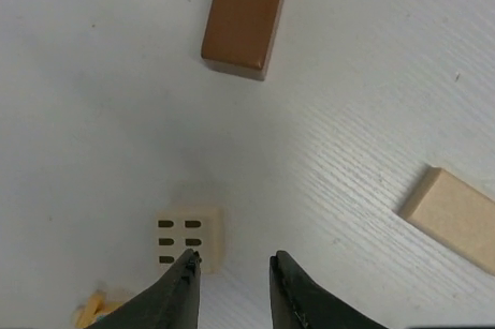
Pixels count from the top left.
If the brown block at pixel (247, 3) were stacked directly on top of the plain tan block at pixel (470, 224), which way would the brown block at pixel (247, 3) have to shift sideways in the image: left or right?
right
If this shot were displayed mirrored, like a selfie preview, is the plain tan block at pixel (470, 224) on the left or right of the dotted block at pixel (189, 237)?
left
